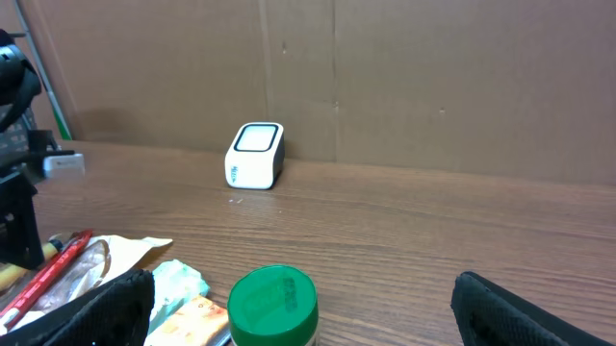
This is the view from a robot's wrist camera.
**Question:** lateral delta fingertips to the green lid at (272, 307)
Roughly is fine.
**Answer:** left: 2cm

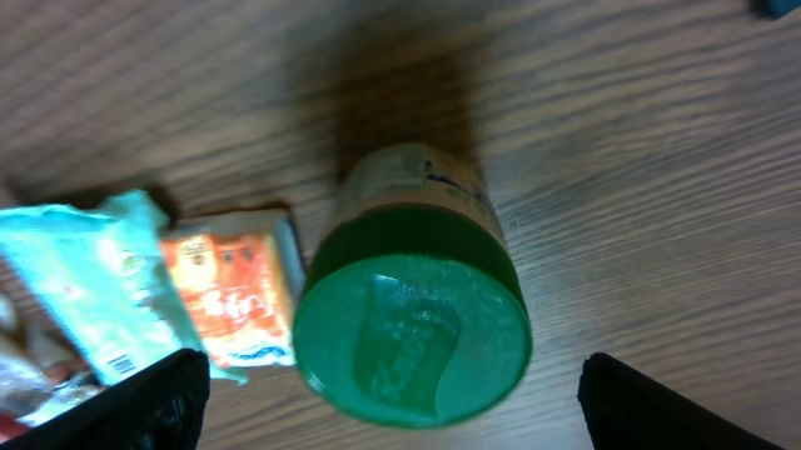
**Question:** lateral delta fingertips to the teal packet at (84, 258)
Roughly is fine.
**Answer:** left: 13cm

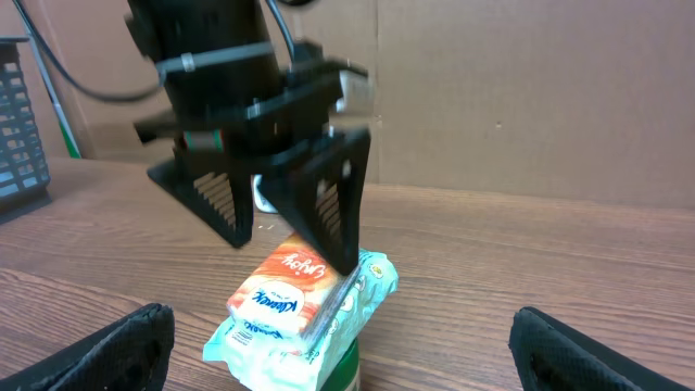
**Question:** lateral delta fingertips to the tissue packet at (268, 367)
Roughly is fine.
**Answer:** left: 4cm

